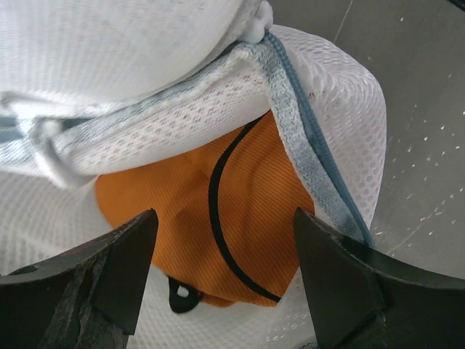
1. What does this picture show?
Two dark gripper fingers reach toward a smooth orange item with a black cord across it, partly covered by white mesh fabric with blue-grey trim, on a dark grey surface.
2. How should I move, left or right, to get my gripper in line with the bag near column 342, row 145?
right
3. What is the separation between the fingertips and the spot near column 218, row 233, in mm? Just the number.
34
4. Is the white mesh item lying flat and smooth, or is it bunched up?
Bunched up
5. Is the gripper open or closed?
Open
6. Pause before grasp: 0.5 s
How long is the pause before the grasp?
0.5 s
